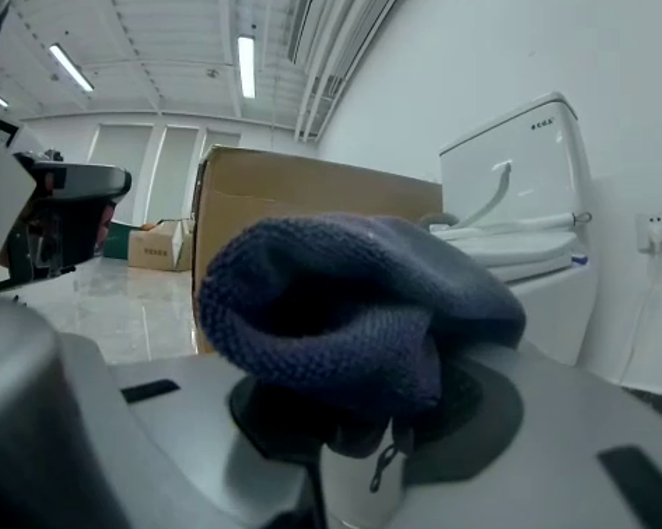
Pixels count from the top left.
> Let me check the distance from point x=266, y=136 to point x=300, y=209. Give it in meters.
3.953 m
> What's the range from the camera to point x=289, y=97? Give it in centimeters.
284.4 cm
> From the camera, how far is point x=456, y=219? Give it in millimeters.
433 mm
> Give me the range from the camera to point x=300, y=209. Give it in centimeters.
52.2 cm
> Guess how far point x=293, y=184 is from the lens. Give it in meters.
0.510 m
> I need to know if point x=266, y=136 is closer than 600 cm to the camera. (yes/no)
yes
